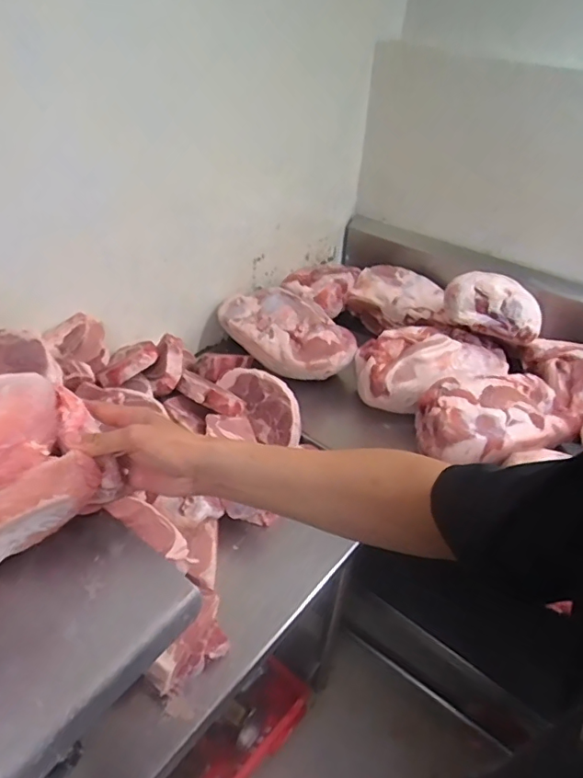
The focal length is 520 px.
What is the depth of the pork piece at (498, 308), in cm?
113.4
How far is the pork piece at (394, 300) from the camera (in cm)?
140.8
